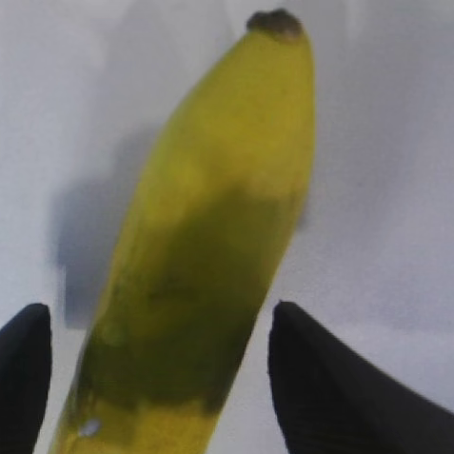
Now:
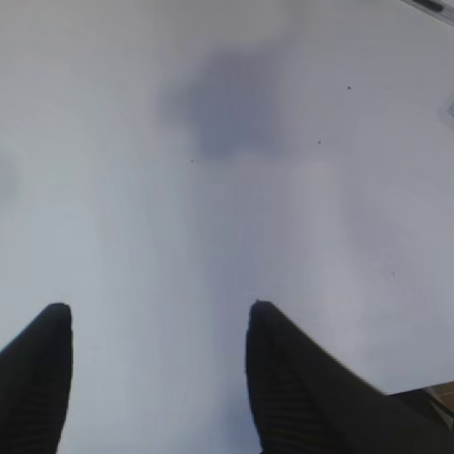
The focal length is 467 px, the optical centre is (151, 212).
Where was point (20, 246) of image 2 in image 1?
out of view
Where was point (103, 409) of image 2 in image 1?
out of view
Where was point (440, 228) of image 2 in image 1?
out of view
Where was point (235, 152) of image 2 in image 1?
out of view
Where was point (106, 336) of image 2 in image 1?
out of view
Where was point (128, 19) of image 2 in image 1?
[110, 200]
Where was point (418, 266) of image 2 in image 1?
out of view
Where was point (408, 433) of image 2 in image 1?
on the gripper
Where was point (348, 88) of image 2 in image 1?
out of view
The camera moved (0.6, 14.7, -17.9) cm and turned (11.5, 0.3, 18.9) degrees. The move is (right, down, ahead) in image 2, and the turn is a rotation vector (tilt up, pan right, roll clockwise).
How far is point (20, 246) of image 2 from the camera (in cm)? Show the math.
Match in image 1: out of view, so can't triangulate
Estimated depth ≈ 29.7 cm
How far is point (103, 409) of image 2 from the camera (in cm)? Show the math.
Match in image 1: out of view, so can't triangulate
Estimated depth ≈ 30.1 cm
